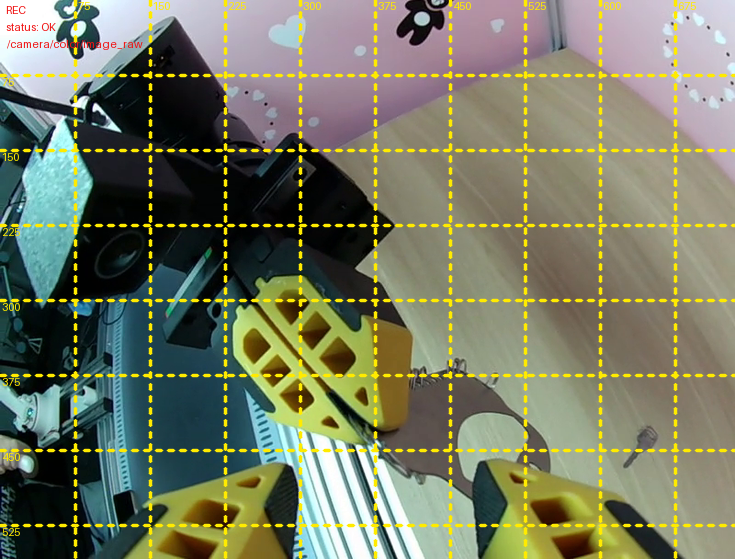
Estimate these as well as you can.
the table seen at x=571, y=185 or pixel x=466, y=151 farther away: pixel x=466, y=151
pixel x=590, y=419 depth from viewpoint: 36 cm
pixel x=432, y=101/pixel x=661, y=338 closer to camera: pixel x=661, y=338
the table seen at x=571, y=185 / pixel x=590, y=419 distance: 34 cm
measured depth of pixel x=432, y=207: 57 cm
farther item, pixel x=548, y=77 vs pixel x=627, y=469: pixel x=548, y=77
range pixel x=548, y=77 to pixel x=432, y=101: 25 cm
